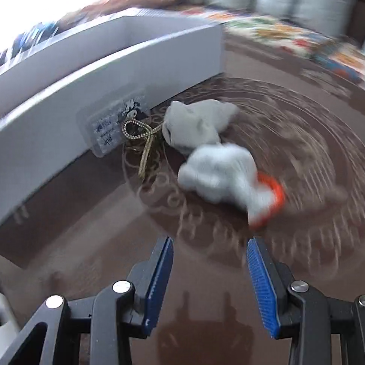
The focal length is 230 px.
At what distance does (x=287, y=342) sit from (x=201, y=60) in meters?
0.403

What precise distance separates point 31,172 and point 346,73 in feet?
2.990

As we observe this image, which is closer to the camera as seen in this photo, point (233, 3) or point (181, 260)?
point (181, 260)

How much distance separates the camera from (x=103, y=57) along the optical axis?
512 millimetres

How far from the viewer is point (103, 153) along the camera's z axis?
0.283 m

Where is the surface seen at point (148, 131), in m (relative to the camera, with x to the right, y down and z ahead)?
(-0.041, -0.060, 0.268)

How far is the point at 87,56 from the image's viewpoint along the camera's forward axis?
1.573 feet

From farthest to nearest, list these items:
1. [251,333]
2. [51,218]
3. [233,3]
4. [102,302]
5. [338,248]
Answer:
[233,3] → [51,218] → [338,248] → [251,333] → [102,302]

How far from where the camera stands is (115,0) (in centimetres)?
98.6

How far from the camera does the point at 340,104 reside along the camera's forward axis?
337 millimetres

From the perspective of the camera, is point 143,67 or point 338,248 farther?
point 143,67

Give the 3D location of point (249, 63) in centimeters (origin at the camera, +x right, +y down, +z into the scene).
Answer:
(13.7, -25.6, 43.2)

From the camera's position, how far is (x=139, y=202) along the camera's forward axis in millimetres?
241

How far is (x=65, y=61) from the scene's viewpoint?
0.447 metres

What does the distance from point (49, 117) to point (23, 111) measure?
0.117ft

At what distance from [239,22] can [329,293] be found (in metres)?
1.148

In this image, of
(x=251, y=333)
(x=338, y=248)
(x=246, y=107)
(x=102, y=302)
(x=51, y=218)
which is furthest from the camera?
(x=246, y=107)

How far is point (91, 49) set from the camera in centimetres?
47.4

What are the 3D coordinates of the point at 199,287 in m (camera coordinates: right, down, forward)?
(0.013, 0.090, 0.184)

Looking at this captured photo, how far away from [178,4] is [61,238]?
1664 millimetres

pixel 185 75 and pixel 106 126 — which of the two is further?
pixel 185 75

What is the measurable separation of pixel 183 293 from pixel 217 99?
28.7 cm

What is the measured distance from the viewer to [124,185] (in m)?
0.256
